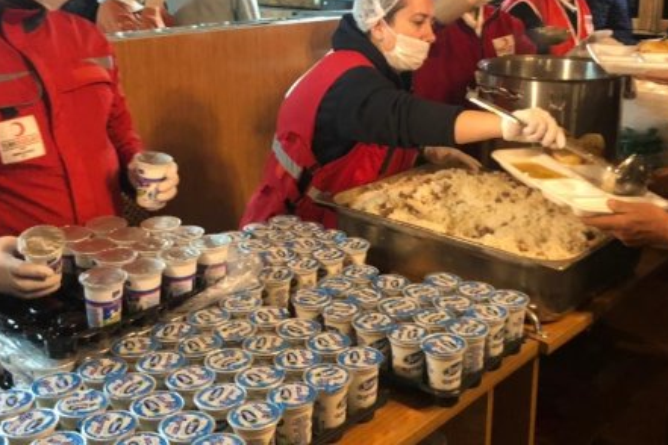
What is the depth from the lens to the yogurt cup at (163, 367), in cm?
117.5
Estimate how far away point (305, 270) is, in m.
1.494
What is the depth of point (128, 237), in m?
1.422
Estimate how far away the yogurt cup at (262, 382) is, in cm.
113.1
